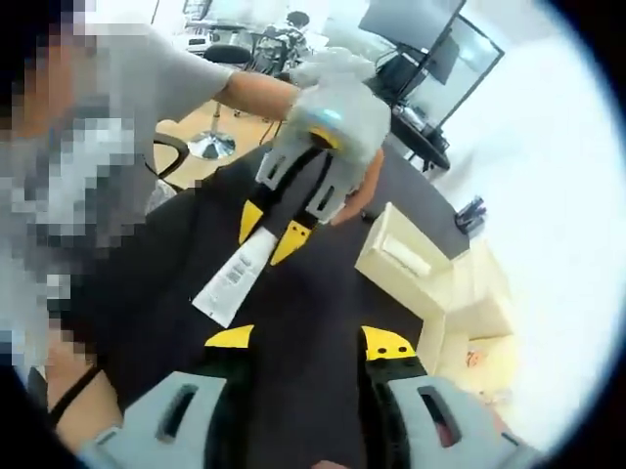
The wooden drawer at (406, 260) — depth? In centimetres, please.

~36.0 centimetres

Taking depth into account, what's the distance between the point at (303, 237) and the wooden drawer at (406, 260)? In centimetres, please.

~25.1 centimetres

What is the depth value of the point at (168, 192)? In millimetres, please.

~463 millimetres

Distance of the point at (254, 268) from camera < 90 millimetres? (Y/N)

N

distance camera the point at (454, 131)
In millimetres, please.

~1379 millimetres

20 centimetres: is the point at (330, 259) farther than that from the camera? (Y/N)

Y

